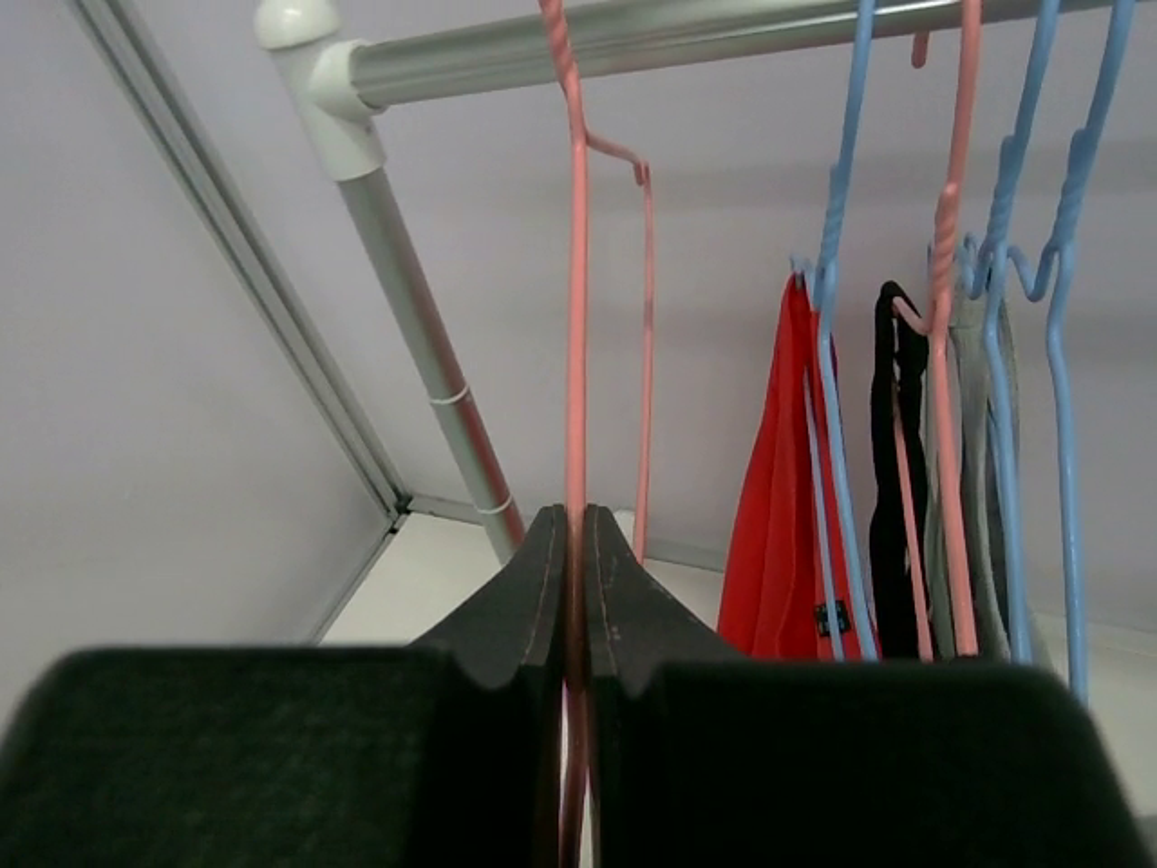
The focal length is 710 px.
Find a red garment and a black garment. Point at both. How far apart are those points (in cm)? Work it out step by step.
Red garment: pixel (772, 579), depth: about 42.5 cm
Black garment: pixel (901, 348), depth: about 36.1 cm
Offset in the image plane: about 14.0 cm
Depth offset = 42.5 - 36.1 = 6.4 cm
Distance = sqrt(offset in the image plane^2 + depth offset^2) = sqrt(14.0^2 + 6.4^2) = 15.4 cm
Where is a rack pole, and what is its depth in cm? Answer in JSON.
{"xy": [617, 35], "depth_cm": 20.5}
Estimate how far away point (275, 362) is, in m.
0.69
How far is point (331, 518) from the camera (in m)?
0.78
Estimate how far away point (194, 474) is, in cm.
62.8
